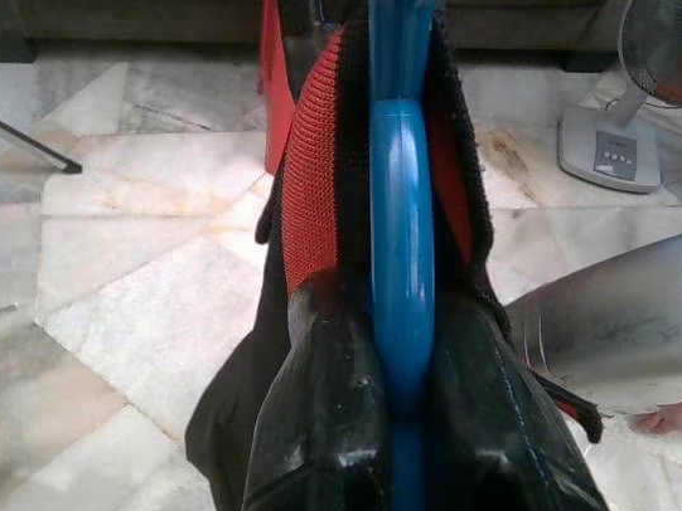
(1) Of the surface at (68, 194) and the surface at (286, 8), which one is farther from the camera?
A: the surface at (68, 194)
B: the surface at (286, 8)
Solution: A
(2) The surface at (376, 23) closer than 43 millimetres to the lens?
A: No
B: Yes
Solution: A
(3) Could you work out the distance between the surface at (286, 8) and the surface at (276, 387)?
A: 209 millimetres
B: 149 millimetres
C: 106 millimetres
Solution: B
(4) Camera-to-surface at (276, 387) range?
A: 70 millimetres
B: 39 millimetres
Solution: A
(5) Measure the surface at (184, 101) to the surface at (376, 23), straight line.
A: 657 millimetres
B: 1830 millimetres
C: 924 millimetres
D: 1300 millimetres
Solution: D
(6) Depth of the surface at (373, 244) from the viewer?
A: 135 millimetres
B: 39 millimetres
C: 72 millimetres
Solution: C
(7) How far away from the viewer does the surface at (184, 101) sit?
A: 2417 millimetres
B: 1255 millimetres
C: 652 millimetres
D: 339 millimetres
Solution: B
